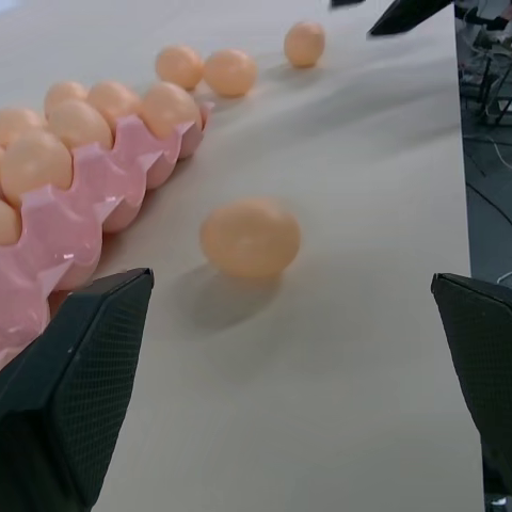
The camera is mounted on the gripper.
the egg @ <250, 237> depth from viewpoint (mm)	184
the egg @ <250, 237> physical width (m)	0.046
